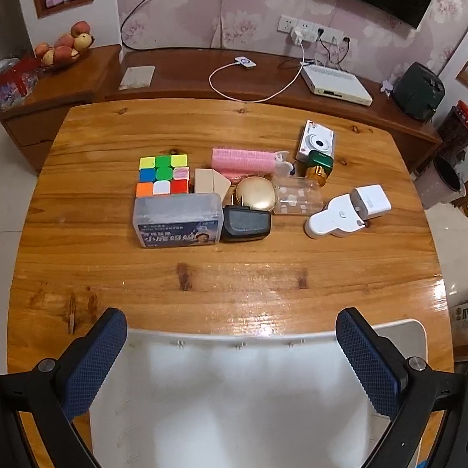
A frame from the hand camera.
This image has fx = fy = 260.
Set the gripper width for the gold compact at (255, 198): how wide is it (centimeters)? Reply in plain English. Side to side, the width of the gold compact at (255, 198) is about 4.9 cm.
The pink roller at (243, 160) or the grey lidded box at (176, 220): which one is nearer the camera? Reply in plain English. Of the pink roller at (243, 160) and the grey lidded box at (176, 220), nearest the camera position is the grey lidded box.
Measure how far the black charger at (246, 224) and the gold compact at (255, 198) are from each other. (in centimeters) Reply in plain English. The Euclidean distance from the black charger at (246, 224) to the gold compact at (255, 198) measures 4.1 cm.
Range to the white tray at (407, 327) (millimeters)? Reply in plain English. The white tray at (407, 327) has a depth from the camera of 204 mm.
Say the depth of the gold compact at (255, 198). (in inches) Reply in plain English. The estimated depth of the gold compact at (255, 198) from the camera is 11.9 in.
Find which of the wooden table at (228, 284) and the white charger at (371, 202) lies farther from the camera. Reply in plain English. Between the wooden table at (228, 284) and the white charger at (371, 202), the object deeper in the scene is the white charger.
